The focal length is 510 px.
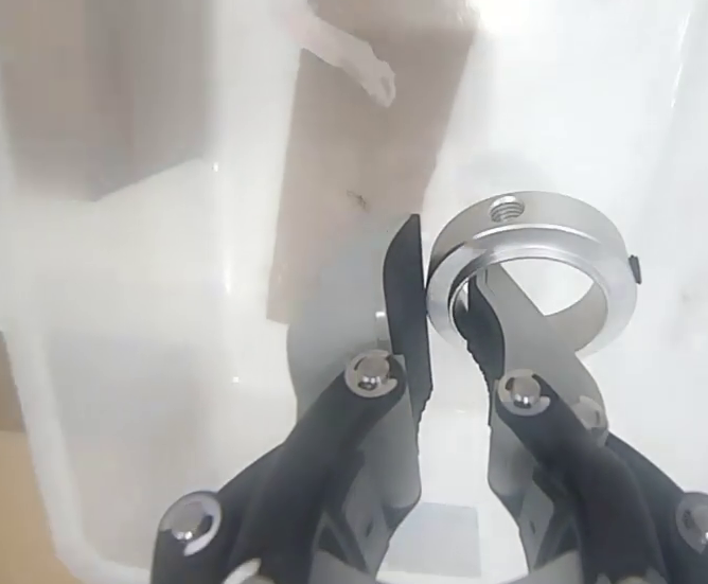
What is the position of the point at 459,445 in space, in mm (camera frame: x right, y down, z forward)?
(49, 72, 237)

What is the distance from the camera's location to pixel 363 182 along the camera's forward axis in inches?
8.06

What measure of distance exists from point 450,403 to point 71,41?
0.195 metres

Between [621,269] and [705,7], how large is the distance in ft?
0.360

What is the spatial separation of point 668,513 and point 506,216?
0.075 meters

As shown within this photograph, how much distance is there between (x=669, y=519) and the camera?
0.067 metres

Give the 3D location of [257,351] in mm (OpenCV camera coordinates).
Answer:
(-45, 28, 252)

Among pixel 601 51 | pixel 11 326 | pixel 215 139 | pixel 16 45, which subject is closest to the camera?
pixel 16 45

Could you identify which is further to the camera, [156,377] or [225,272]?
[225,272]

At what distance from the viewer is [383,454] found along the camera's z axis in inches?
3.66

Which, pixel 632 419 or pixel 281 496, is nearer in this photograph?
pixel 281 496

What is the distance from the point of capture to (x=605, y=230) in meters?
0.119

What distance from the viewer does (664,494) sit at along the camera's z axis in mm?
71

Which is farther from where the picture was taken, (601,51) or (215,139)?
(215,139)

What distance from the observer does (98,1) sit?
0.450 feet

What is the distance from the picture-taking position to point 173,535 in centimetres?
7.6

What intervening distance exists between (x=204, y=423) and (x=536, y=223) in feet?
0.577

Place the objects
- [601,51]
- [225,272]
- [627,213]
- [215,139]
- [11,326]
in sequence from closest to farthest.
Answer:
[11,326], [601,51], [627,213], [215,139], [225,272]

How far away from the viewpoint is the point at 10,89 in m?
0.120

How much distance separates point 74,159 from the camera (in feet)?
0.464

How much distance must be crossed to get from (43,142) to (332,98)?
3.84 inches

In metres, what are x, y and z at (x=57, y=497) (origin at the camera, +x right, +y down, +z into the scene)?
(-0.089, 0.062, 0.171)

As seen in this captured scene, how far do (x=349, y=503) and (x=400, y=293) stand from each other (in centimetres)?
5.0
